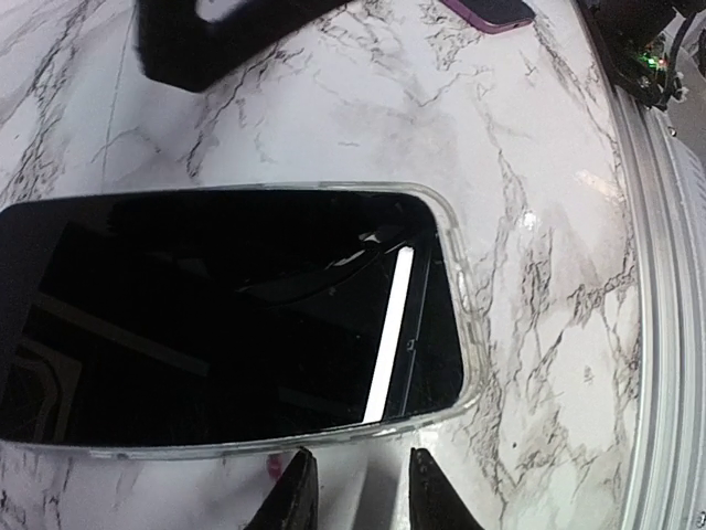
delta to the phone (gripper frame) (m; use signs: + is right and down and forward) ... 0.077, -0.153, 0.167
